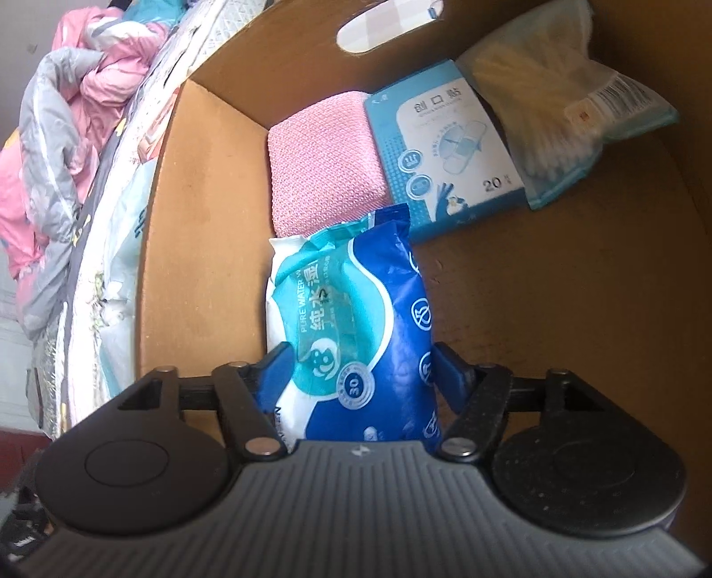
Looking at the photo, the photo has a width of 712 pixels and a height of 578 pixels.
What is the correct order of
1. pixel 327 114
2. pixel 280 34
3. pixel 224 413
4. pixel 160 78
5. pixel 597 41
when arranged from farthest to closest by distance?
pixel 160 78 > pixel 327 114 > pixel 280 34 > pixel 597 41 > pixel 224 413

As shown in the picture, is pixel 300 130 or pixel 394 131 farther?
pixel 300 130

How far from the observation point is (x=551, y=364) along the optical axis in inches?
5.69

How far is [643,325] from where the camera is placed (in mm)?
122

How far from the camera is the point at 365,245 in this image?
15.8 centimetres

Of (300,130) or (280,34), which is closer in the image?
(280,34)

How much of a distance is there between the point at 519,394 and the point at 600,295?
100mm

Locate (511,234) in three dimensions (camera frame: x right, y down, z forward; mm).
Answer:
(82, -21, 170)

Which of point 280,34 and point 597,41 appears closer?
point 597,41

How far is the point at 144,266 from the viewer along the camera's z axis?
134 millimetres

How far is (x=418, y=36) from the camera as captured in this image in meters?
0.19

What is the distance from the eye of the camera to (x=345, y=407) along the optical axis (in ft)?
0.46

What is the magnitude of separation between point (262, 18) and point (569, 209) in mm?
220

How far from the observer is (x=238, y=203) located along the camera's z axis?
202mm

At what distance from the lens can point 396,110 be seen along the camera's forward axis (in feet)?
0.65

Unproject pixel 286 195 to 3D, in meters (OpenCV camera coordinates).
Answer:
(-0.051, -0.051, 0.218)

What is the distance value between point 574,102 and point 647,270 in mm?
94

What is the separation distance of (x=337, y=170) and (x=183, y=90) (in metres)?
0.13

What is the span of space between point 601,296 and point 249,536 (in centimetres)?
17.5

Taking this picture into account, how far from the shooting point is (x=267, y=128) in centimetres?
25.2

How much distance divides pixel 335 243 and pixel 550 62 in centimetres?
16.3

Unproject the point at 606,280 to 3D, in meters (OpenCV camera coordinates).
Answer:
(0.126, 0.005, 0.138)

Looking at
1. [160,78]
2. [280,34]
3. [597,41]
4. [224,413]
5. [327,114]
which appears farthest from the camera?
[160,78]
